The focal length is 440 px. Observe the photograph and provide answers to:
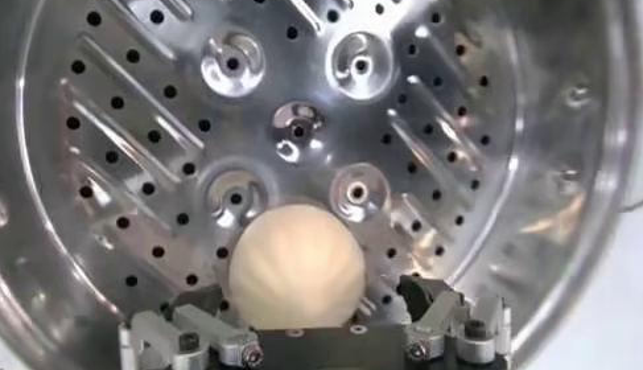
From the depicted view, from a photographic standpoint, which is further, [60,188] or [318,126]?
[318,126]

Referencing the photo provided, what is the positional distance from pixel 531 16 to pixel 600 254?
0.128 meters

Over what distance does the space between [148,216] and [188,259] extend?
34mm

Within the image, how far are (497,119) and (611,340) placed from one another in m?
0.399

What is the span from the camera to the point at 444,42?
0.261 m

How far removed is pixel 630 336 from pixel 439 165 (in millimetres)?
428

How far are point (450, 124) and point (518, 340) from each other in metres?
0.127

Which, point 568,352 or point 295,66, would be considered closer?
point 295,66

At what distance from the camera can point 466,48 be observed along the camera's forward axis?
0.871 feet

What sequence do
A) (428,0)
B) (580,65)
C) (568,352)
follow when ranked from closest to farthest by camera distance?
(580,65)
(428,0)
(568,352)

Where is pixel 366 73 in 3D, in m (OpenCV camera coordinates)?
(0.025, -0.063, 0.251)

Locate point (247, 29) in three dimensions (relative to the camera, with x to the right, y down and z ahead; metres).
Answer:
(-0.039, -0.082, 0.228)

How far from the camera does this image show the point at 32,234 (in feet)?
0.646

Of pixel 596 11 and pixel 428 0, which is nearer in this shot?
pixel 596 11

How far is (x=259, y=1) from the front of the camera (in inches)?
9.01

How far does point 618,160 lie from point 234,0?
211mm

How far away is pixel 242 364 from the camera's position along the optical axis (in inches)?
5.57

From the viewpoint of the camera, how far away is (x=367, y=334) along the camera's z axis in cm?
16.0

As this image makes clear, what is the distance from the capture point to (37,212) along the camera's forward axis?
0.205 m

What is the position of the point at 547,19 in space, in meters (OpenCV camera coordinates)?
(0.116, -0.086, 0.234)

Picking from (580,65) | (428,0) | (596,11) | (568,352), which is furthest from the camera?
(568,352)

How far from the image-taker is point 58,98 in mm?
203

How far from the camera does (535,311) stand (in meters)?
0.218
